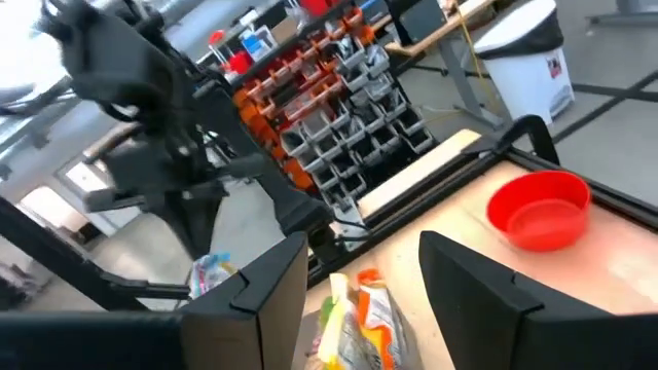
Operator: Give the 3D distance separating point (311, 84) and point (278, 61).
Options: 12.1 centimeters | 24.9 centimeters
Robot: 24.9 centimeters
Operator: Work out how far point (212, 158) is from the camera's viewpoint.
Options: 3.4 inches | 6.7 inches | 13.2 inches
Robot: 13.2 inches
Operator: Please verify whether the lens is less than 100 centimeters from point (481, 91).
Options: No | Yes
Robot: No
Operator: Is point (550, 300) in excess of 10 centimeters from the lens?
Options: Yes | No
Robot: No
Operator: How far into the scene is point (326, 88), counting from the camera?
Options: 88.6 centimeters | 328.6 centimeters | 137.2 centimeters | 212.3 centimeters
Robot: 212.3 centimeters
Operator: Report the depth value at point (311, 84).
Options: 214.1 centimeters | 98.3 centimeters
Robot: 214.1 centimeters
